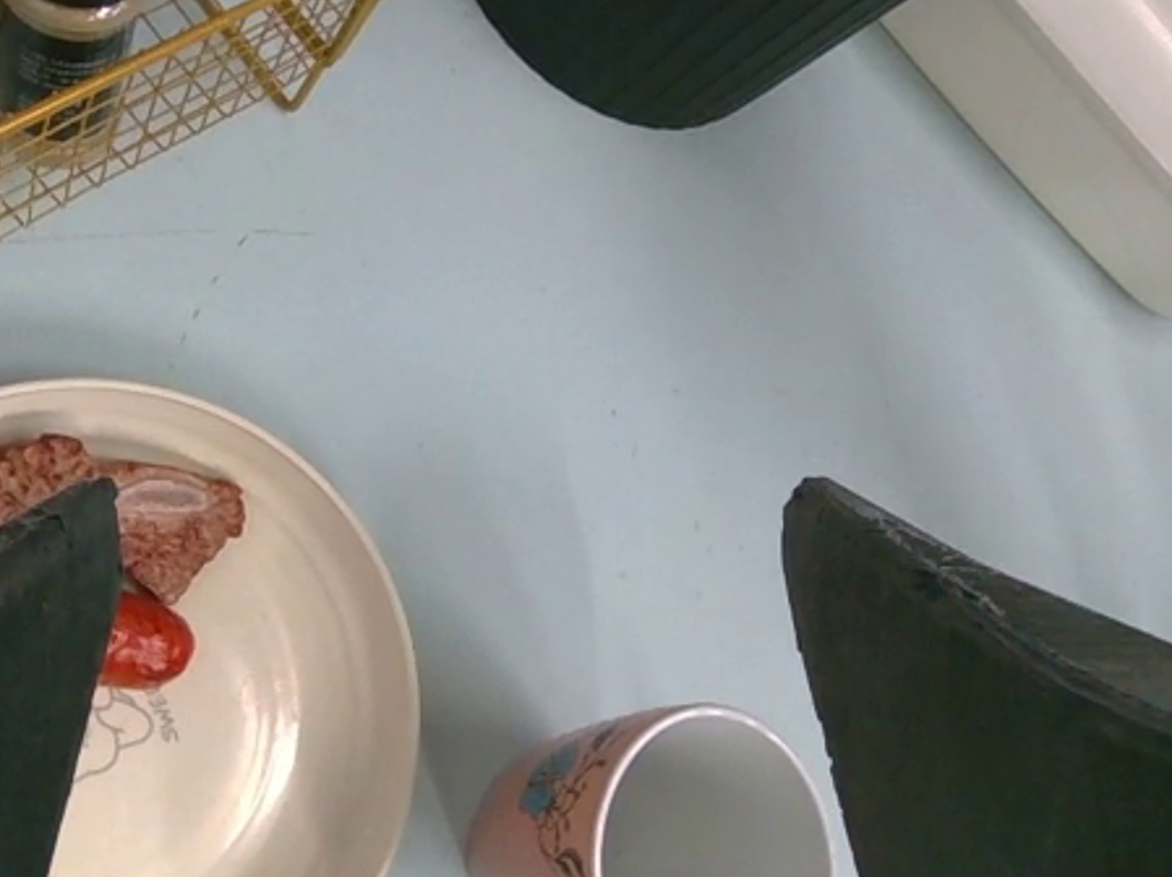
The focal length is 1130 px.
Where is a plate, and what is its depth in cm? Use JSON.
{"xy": [244, 786], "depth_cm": 35.0}
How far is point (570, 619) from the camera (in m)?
0.422
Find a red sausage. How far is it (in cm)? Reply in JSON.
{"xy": [150, 643], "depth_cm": 32.8}
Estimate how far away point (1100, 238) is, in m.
0.611
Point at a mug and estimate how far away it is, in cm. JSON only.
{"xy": [651, 839], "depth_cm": 36.6}
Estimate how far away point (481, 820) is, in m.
0.369
